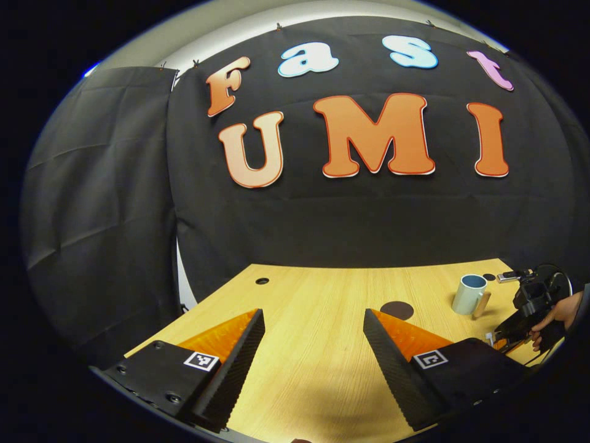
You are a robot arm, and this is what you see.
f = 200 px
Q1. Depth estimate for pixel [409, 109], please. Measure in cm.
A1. 44.5 cm

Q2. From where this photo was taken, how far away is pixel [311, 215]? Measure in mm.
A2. 711 mm

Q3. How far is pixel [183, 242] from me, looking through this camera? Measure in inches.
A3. 40.1 in

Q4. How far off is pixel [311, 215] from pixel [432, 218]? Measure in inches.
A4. 17.0 in

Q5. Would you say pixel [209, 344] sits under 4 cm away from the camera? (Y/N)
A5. N

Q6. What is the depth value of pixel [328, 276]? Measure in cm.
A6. 67.5 cm

